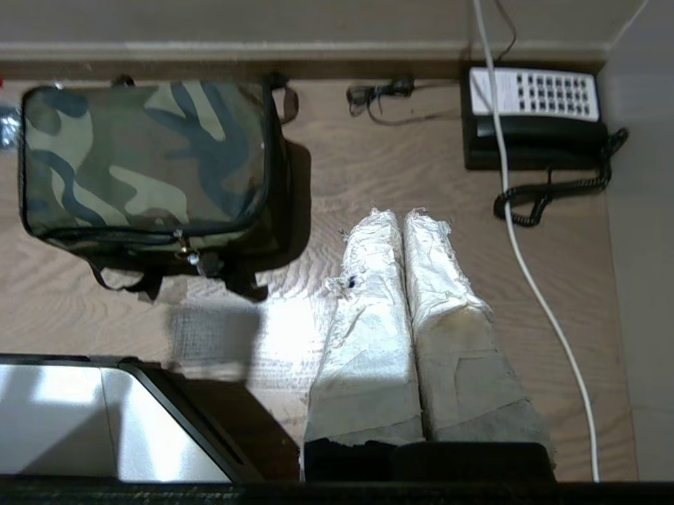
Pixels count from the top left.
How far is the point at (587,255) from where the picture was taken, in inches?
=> 26.6 inches
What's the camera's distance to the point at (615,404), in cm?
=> 62.9 centimeters
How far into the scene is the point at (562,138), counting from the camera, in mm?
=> 651 millimeters
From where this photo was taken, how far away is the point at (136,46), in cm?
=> 73.1 centimeters
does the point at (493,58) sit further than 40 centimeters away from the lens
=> yes
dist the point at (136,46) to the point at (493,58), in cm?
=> 56.4 centimeters
